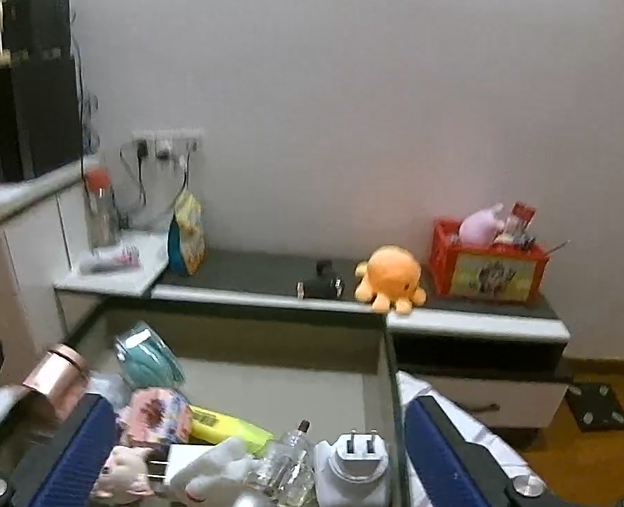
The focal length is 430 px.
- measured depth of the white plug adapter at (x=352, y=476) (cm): 22.9
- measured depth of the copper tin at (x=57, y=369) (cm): 25.4
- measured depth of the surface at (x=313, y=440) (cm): 30.4
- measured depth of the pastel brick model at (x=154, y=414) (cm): 28.4
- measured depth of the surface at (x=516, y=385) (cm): 102.9
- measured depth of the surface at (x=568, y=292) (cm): 134.7
